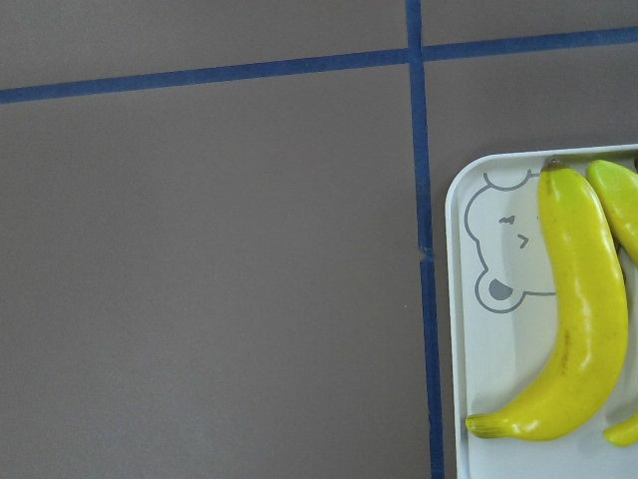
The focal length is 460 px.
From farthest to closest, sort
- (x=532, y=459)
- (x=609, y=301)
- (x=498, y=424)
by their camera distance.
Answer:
(x=532, y=459)
(x=498, y=424)
(x=609, y=301)

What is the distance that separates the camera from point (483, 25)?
0.308 metres

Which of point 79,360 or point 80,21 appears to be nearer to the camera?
point 80,21

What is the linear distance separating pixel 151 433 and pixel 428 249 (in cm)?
25.4

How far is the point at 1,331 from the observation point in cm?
35.8

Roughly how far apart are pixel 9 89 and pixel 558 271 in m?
0.402

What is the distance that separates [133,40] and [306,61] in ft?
0.403

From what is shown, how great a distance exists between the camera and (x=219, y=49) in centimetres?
32.1

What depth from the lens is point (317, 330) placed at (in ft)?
1.118

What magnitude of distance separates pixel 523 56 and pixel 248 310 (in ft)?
0.850

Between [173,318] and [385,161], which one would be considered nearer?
[385,161]

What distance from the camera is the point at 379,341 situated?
338 millimetres

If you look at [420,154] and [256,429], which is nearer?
[420,154]

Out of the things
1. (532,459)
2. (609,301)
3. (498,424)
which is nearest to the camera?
(609,301)

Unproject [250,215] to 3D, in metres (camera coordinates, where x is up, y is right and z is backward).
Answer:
(0.019, -0.049, -0.334)

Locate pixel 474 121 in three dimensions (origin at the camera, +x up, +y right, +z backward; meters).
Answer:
(0.082, 0.105, -0.315)

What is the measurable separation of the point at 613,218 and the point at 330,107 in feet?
0.645

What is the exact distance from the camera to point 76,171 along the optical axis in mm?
338

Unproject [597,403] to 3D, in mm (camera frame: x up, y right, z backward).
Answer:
(-105, 181, -300)

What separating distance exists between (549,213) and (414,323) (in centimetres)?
11.7

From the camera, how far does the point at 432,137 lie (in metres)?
0.318

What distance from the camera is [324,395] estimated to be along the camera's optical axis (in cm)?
34.7

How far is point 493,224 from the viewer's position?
1.053ft
